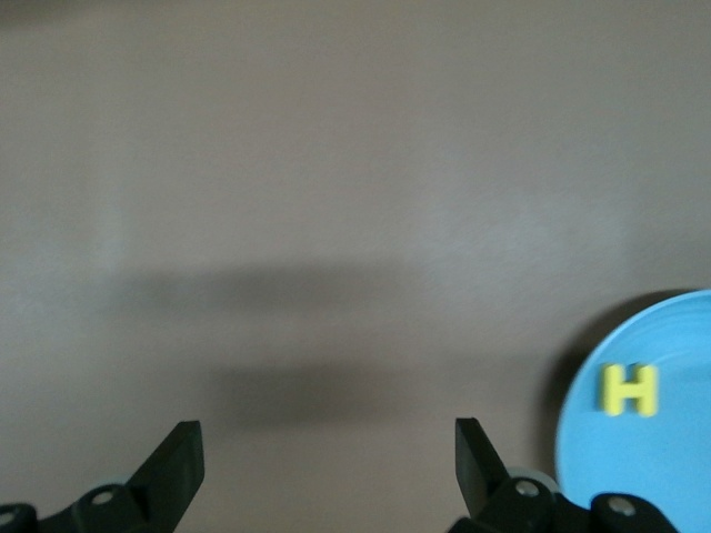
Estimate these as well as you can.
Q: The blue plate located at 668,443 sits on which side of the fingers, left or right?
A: Right
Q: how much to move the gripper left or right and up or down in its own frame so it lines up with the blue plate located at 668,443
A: 205 millimeters right, 61 millimeters down
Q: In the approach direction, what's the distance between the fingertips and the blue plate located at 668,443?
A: Around 93 millimeters
